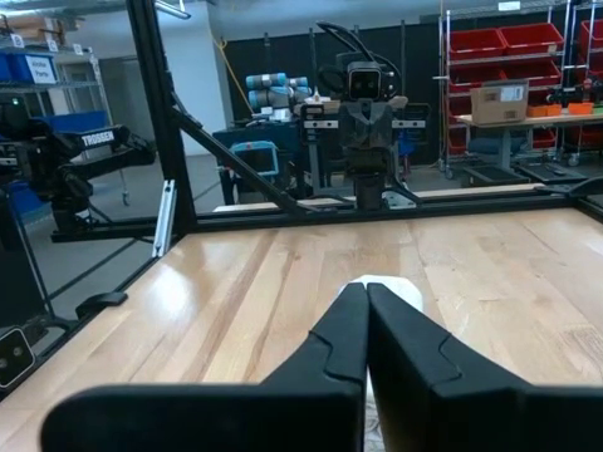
The scene depth at the spot at pixel 523,48 is 380.8 centimeters.
The camera is separated from the spot at pixel 261,45 by 440.7 centimeters.
The actual distance between the spot at pixel 81,344 and the spot at pixel 523,291 is close to 50.7 centimeters.
